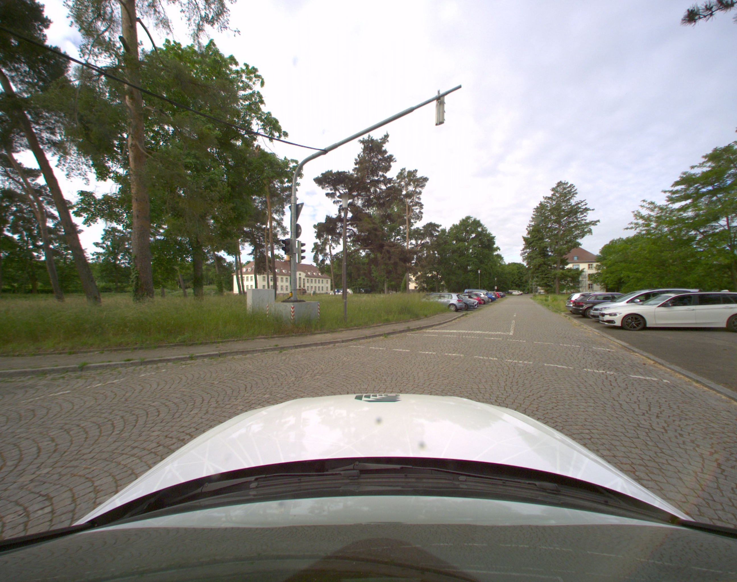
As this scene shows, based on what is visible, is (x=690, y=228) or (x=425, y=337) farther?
(x=690, y=228)

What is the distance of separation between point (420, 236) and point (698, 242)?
56799mm

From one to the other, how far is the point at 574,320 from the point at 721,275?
37.8ft

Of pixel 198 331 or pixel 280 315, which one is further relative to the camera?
pixel 280 315

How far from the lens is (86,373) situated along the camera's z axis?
5875 millimetres

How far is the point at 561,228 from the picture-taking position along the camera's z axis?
71.2m

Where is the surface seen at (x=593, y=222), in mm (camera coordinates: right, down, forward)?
(53388, -16027, 66903)

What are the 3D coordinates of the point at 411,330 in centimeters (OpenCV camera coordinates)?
(156, 169, 1144)

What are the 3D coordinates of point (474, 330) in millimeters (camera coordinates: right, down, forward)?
(4052, 1619, 11123)

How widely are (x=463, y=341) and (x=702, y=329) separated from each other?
9618 mm

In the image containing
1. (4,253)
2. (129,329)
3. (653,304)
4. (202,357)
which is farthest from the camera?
(4,253)

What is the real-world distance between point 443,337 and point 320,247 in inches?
2738

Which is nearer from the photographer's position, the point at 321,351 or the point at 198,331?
the point at 321,351

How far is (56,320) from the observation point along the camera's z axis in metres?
7.80

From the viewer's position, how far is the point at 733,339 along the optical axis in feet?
27.1

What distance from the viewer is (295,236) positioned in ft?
35.4

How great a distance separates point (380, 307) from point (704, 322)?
1253 cm

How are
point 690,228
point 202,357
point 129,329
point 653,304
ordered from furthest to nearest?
point 690,228 > point 653,304 > point 129,329 > point 202,357

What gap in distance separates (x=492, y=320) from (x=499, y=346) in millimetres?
7356

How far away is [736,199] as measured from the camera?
15.0 meters

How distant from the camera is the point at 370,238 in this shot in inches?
1033

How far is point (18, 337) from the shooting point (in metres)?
7.09

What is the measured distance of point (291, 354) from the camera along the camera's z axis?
7179mm
